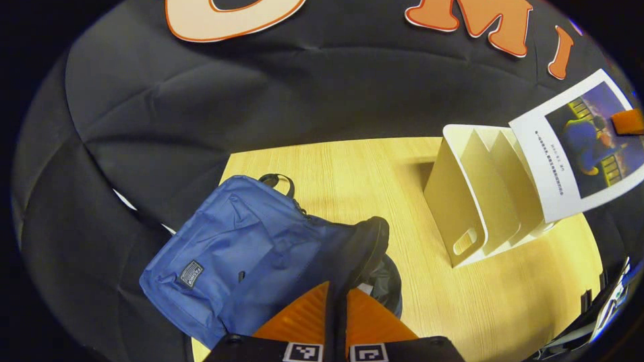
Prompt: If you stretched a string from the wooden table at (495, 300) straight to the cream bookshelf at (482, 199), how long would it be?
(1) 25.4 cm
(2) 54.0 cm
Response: (1) 25.4 cm

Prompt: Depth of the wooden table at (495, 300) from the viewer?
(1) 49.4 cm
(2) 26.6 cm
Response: (2) 26.6 cm

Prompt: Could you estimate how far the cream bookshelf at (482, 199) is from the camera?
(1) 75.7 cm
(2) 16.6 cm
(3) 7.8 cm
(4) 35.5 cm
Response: (4) 35.5 cm

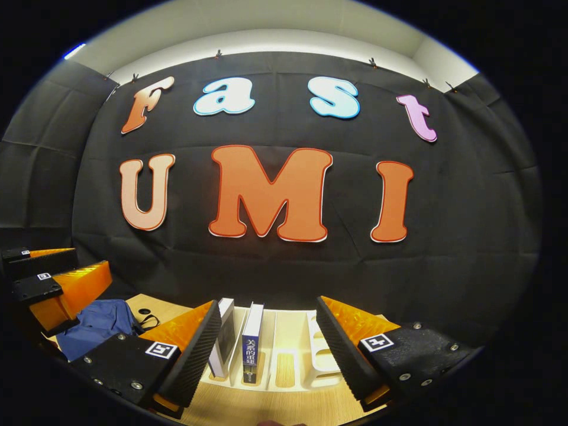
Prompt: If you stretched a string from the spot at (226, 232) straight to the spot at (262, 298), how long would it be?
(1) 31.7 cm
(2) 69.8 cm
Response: (1) 31.7 cm

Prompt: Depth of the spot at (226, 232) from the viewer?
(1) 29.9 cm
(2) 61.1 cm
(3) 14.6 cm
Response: (2) 61.1 cm

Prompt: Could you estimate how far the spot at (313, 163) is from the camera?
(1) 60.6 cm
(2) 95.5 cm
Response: (1) 60.6 cm

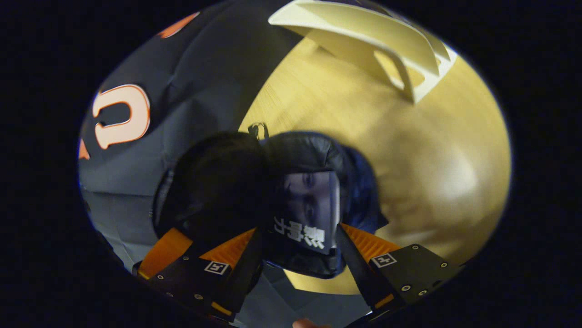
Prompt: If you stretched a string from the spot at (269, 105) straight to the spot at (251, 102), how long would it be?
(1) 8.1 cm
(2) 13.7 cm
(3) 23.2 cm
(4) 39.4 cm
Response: (2) 13.7 cm

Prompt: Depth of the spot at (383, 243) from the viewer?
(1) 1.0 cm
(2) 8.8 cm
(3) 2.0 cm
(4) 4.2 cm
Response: (2) 8.8 cm

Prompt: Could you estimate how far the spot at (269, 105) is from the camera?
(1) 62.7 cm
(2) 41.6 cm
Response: (2) 41.6 cm

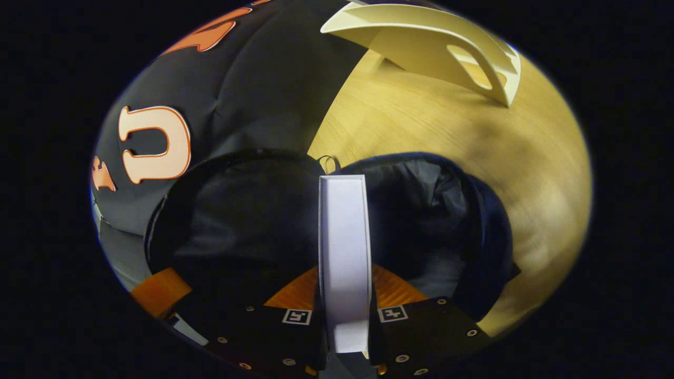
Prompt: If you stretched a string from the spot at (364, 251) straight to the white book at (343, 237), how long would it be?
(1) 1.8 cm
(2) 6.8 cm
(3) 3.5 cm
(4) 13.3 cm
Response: (1) 1.8 cm

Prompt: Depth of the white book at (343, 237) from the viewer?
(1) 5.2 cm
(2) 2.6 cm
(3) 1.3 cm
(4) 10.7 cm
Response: (4) 10.7 cm

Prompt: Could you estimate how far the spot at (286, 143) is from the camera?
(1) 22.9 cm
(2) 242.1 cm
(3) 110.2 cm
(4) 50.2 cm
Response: (4) 50.2 cm

